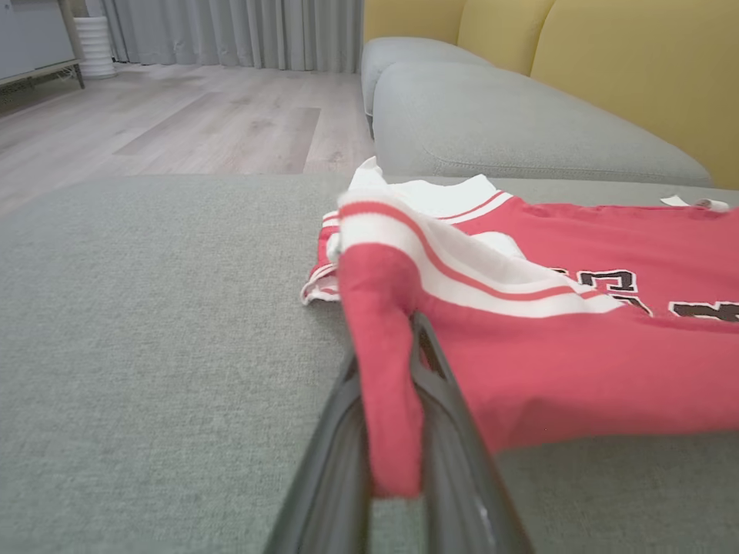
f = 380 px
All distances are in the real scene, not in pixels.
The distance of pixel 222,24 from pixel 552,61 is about 2.886 metres.
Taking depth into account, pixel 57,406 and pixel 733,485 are 0.288 metres apart.
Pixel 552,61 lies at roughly 1.292 metres from the camera.
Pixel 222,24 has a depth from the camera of 3.123 metres.
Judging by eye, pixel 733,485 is 0.137 metres from the camera.
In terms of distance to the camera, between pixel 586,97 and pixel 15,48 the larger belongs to pixel 15,48.
